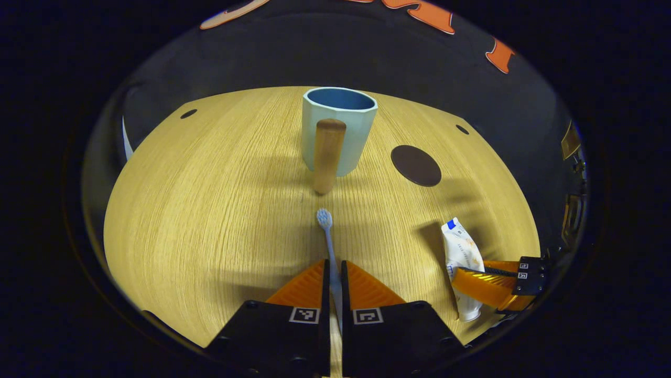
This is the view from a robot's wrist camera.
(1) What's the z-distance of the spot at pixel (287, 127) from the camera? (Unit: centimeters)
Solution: Close to 26.3 centimeters.
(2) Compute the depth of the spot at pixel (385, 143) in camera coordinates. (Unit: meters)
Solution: 0.269 meters, roughly.
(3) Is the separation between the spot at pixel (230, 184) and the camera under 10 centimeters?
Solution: No
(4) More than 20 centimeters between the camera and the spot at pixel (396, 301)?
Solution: No
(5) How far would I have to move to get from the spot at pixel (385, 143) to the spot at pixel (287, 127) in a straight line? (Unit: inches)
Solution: approx 6.8 inches
